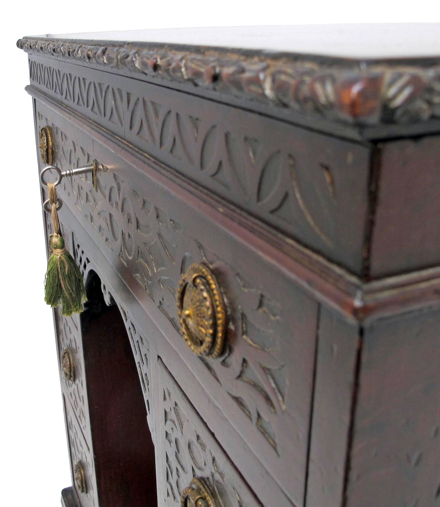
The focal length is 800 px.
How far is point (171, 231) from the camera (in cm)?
52.0
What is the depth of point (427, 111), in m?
0.319
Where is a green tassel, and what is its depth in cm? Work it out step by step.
Pixel: (63, 280)
Edge pixels: (54, 234), (70, 315)
Size in the image = √((70 − 54)² + (315 − 234)²) = 83 px
Physical size ≈ 7.1 cm
Distance = focal length × physical size ÷ size in the image = 800 × 7.1 ÷ 83 = 68.4 cm
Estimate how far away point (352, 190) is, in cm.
33.9
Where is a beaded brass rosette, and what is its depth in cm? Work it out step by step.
Pixel: (201, 311)
Edge pixels: (194, 264), (208, 356)
Size in the image = √((208 − 194)² + (356 − 264)²) = 93 px
Physical size ≈ 5.4 cm
Distance = focal length × physical size ÷ size in the image = 800 × 5.4 ÷ 93 = 46.5 cm
